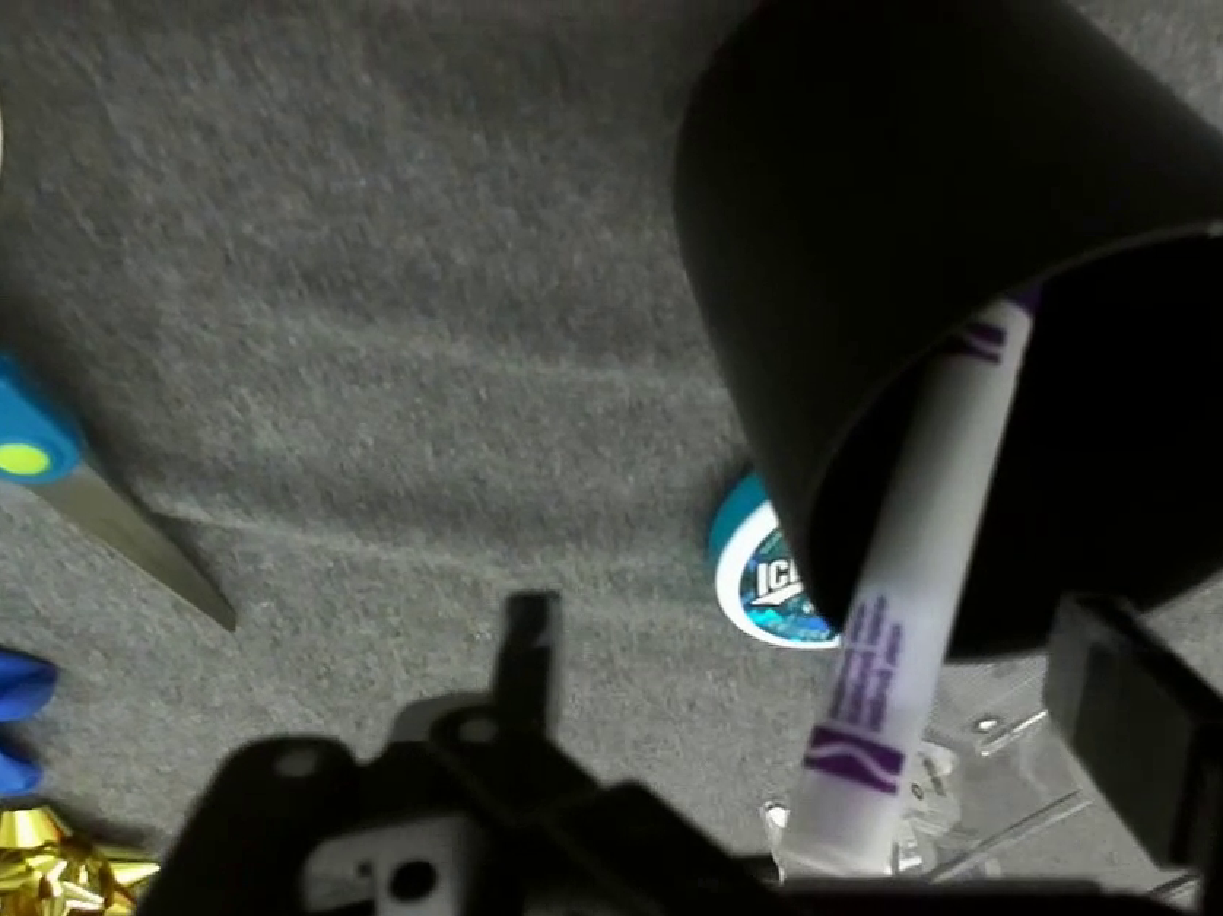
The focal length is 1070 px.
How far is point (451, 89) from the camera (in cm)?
19.8
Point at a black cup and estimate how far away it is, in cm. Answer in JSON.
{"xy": [943, 158], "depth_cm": 15.1}
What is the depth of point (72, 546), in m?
0.265
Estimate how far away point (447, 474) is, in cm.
26.5
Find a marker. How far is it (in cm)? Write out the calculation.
Location: (879, 705)
Edge pixels: (863, 571), (959, 596)
Span in pixels = √((959 − 863)² + (596 − 571)²) = 99 px
Real span ≈ 1.4 cm
Depth = focal length × real span ÷ span in pixels = 1070 × 1.4 ÷ 99 = 15.1 cm
